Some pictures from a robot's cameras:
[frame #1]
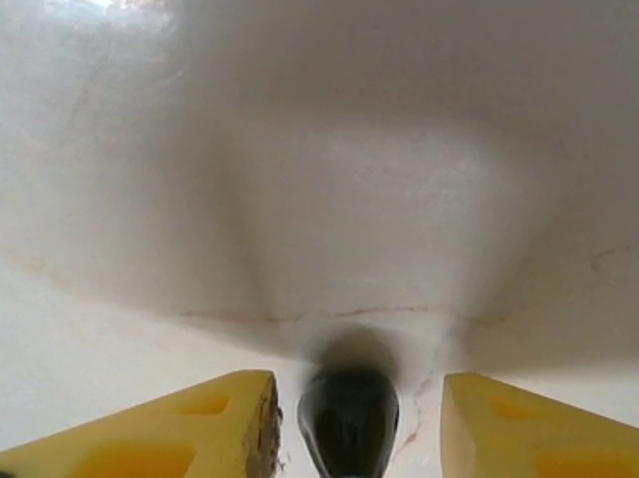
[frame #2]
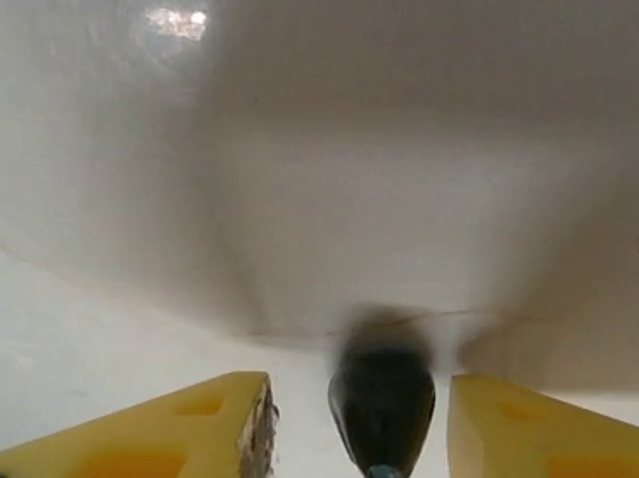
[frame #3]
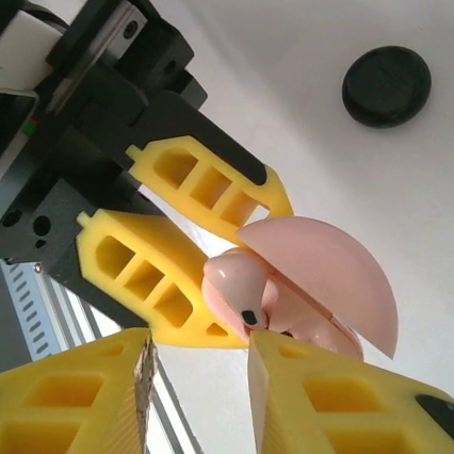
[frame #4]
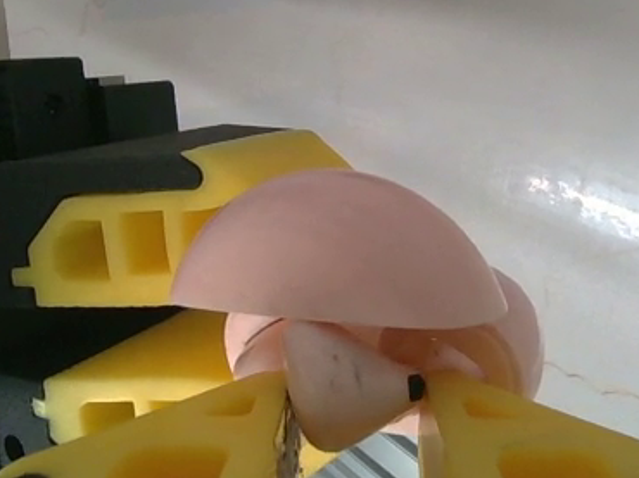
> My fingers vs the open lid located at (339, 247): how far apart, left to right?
Left 0.003 m.
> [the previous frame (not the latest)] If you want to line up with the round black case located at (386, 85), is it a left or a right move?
Right.
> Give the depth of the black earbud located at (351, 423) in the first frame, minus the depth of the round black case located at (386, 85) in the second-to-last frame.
-0.153 m.
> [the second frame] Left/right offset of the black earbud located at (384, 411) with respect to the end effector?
Right 0.003 m.
